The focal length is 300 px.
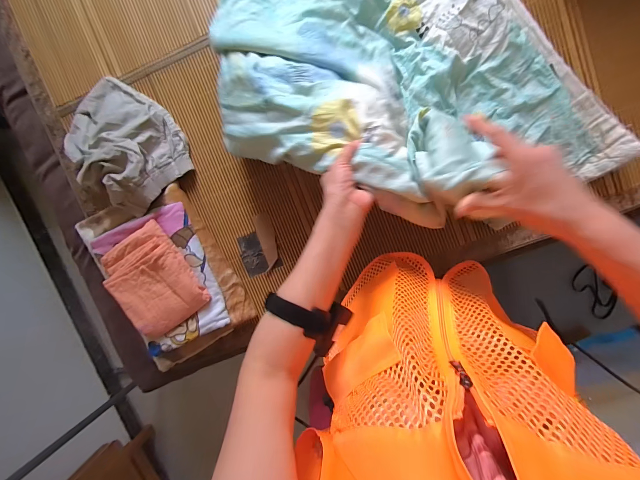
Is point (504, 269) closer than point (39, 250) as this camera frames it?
Yes

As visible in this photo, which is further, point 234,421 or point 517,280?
point 517,280

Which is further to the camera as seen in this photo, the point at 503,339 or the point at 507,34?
the point at 507,34

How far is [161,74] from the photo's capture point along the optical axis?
2.451 feet

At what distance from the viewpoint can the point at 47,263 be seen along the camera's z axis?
1.326 meters

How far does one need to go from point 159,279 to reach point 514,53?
3.055 ft

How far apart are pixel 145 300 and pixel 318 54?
644 mm

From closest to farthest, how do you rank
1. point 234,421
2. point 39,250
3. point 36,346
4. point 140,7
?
point 234,421
point 140,7
point 36,346
point 39,250

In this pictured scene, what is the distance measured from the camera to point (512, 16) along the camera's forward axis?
63.1cm

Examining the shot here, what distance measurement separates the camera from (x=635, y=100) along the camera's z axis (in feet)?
2.364

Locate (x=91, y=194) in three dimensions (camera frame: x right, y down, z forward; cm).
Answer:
(-59.0, -11.7, 77.6)

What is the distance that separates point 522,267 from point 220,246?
1.054m

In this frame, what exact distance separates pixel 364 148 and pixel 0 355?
1.156m

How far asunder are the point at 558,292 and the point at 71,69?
162.7 centimetres

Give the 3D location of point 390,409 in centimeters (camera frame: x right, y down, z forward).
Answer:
(6.3, 15.2, 26.9)

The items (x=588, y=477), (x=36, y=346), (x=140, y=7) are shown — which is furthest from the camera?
(x=36, y=346)

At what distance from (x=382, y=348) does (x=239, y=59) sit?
1.847ft

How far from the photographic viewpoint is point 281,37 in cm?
54.3

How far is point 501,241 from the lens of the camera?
73.0 centimetres

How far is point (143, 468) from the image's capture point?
126.5 cm

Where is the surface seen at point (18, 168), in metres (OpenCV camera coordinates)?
(-1.318, -0.315, 1.316)

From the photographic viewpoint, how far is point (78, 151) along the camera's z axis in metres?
0.719

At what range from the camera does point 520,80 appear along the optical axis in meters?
0.656
